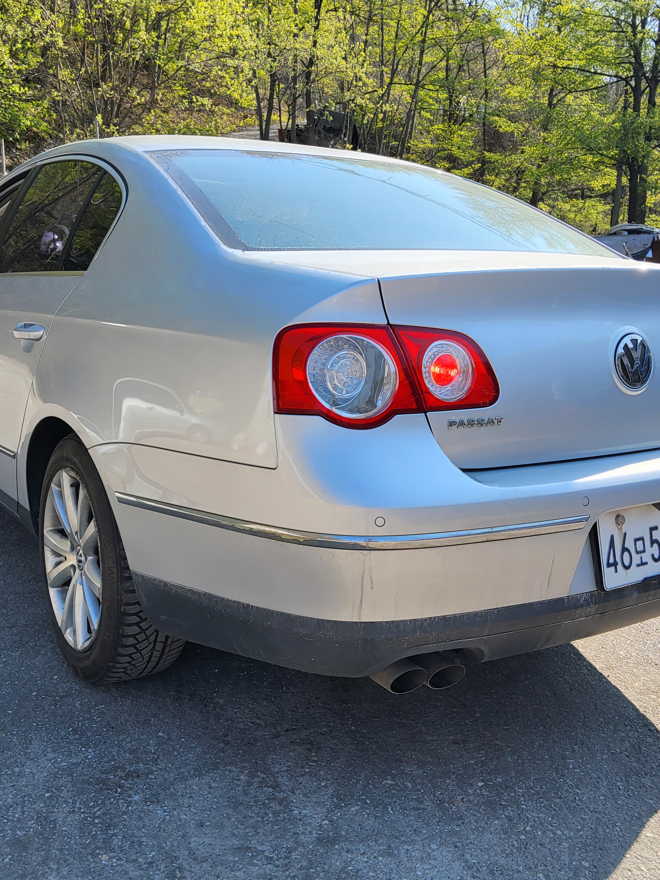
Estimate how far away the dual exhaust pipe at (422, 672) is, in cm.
169.7
